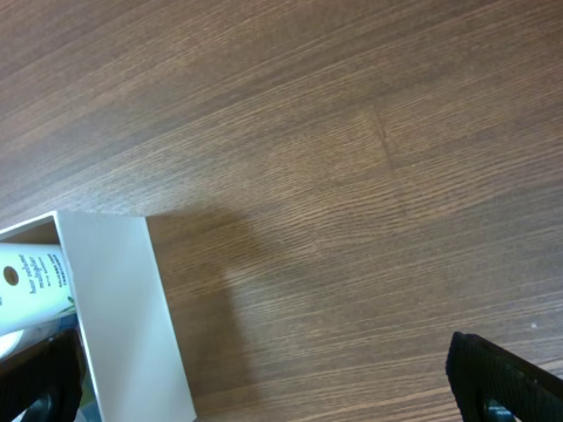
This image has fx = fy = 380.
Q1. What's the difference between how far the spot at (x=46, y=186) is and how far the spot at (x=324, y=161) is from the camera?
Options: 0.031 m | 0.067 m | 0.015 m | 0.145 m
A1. 0.067 m

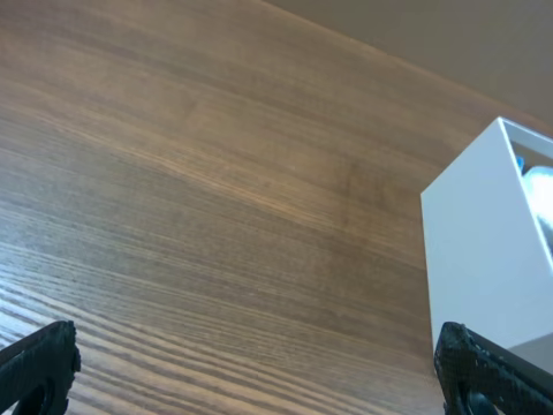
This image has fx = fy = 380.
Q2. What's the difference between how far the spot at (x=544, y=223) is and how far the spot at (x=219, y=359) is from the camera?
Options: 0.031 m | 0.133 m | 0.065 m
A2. 0.065 m

